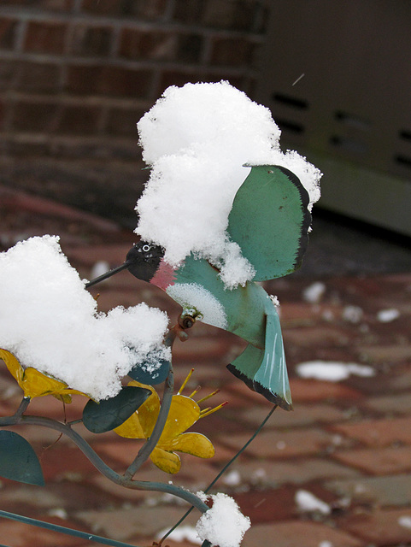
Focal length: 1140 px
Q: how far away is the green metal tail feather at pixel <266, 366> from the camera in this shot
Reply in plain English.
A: It's about 0.580 m away.
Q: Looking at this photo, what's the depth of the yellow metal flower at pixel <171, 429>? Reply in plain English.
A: Around 0.607 m.
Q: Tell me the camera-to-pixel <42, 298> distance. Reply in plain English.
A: Looks like 0.570 m.
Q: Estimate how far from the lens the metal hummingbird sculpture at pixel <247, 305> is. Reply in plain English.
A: I'd estimate 0.590 m.
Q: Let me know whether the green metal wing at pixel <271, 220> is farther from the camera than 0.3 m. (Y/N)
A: Y
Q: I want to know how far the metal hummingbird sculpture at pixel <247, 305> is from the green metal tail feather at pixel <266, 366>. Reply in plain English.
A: About 0.033 m.
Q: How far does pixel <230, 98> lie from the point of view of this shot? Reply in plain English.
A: Depth: 0.600 m.
